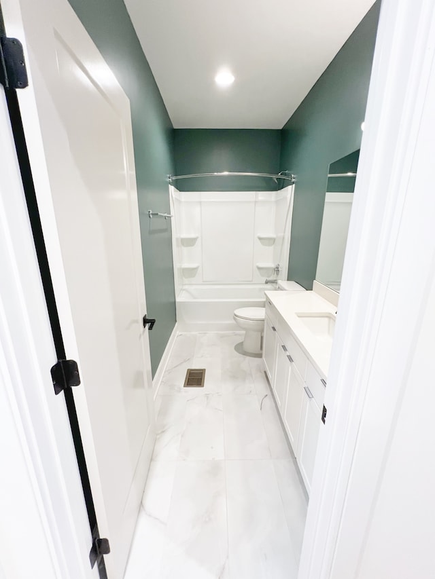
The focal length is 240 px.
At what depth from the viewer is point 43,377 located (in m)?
0.63

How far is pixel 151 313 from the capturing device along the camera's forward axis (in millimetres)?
2104

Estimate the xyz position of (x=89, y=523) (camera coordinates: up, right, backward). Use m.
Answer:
(-0.86, -0.47, -0.88)

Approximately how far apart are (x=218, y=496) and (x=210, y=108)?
353 centimetres

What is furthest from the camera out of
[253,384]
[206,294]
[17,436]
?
[206,294]

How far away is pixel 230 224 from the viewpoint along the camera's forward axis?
3.74m

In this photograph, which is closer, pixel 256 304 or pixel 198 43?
pixel 198 43

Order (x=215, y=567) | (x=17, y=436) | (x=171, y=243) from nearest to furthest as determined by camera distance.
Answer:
(x=17, y=436) < (x=215, y=567) < (x=171, y=243)

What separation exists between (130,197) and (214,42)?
4.78ft

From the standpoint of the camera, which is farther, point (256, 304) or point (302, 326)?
point (256, 304)

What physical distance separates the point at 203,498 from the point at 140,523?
0.34 metres

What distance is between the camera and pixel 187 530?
120 cm

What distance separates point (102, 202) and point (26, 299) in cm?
48

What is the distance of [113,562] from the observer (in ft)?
3.08

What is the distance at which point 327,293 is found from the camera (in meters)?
2.01

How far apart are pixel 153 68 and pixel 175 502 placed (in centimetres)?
316

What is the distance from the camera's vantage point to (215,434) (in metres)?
1.75

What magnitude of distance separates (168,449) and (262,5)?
2863 mm

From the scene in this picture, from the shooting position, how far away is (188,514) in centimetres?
127

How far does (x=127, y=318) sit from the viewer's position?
45.3 inches

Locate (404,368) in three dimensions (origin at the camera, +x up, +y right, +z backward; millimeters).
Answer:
(-182, 427, -543)

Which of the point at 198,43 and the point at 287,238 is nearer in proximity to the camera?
the point at 198,43

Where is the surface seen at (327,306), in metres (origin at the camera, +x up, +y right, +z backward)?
(-0.14, 0.90, -1.93)
